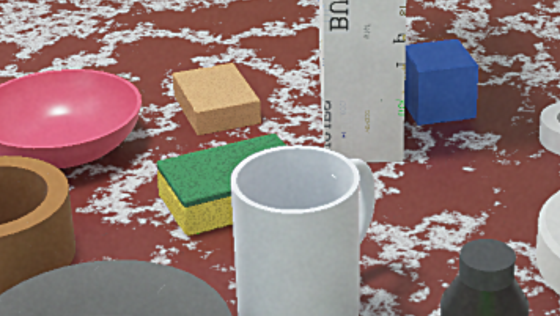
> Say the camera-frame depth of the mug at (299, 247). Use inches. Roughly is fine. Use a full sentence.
From where the picture was taken, the mug at (299, 247) is about 29in away.
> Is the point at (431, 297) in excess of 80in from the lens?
no
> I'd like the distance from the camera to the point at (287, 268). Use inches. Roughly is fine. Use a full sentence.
From the lens, the point at (287, 268) is about 29in away.
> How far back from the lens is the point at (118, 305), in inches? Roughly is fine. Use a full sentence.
The scene depth at the point at (118, 305) is 32in.
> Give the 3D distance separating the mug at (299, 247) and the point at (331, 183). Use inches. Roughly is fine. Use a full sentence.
The estimated distance from the point at (331, 183) to the mug at (299, 247) is 3in.
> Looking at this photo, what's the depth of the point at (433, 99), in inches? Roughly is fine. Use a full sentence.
From the viewpoint of this photo, the point at (433, 99) is 39in away.
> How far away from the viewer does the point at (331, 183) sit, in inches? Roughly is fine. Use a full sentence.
Along the camera's viewing axis, the point at (331, 183) is 31in out.
